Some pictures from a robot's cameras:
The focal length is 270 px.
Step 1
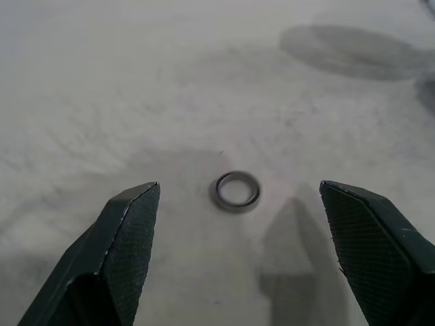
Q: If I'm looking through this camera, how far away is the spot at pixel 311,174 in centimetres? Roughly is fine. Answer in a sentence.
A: Measured from the camera, the spot at pixel 311,174 is 13 centimetres away.
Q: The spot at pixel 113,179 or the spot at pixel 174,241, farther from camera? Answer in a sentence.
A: Comparing the spot at pixel 174,241 and the spot at pixel 113,179, the more distant object is the spot at pixel 113,179.
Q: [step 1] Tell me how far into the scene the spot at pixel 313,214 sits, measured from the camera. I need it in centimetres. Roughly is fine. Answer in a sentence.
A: Along the camera's viewing axis, the spot at pixel 313,214 is 11 centimetres out.
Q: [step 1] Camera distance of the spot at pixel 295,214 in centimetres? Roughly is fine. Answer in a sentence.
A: The distance from the camera to the spot at pixel 295,214 comes out to 11 centimetres.
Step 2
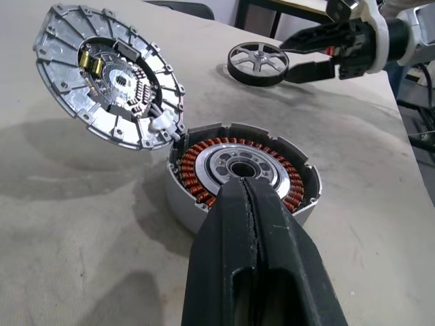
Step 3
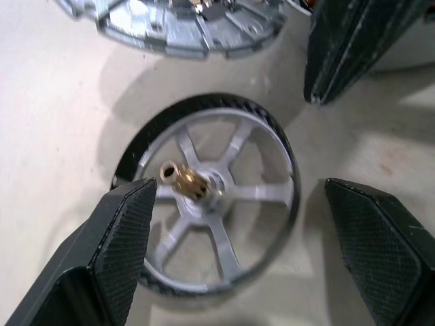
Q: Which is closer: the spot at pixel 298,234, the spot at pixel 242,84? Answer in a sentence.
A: Of the spot at pixel 298,234 and the spot at pixel 242,84, nearest the camera position is the spot at pixel 298,234.
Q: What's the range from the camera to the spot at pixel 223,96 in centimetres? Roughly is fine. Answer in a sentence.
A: From the viewpoint of this photo, the spot at pixel 223,96 is 12 centimetres away.
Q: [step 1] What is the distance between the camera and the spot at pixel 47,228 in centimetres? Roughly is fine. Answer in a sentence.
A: In camera coordinates, the spot at pixel 47,228 has a depth of 11 centimetres.
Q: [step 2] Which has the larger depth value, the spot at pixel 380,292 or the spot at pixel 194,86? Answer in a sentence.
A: For the spot at pixel 380,292 versus the spot at pixel 194,86, the deeper object is the spot at pixel 194,86.
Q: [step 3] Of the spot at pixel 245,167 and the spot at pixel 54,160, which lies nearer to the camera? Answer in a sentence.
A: In the comparison between the spot at pixel 245,167 and the spot at pixel 54,160, the closer to the camera is the spot at pixel 245,167.
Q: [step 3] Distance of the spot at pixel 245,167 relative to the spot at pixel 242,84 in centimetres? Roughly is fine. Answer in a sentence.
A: The spot at pixel 242,84 and the spot at pixel 245,167 sit about 5 centimetres from each other.
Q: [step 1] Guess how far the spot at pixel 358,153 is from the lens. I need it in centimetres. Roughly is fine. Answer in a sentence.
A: The spot at pixel 358,153 appears at a camera distance of 14 centimetres.
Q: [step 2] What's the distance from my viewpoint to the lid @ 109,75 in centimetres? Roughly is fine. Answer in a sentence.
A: The distance from the camera to the lid @ 109,75 comes out to 15 centimetres.
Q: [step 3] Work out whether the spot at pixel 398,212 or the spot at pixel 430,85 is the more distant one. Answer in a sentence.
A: Ranking the spot at pixel 398,212 and the spot at pixel 430,85 by depth, the farther comes out as the spot at pixel 430,85.
